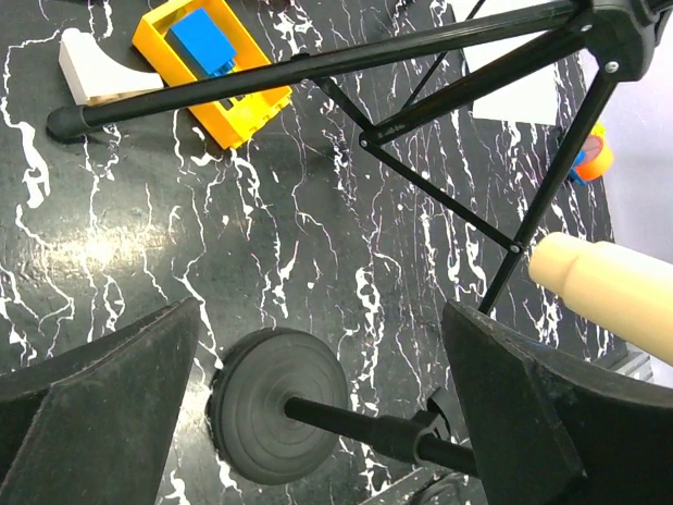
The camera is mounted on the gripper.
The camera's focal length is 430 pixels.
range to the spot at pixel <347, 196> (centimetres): 39.8
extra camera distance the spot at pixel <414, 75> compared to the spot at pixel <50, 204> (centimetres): 22.0
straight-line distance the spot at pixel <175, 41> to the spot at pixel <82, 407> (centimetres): 28.0
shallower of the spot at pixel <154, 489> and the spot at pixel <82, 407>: spot at pixel <82, 407>
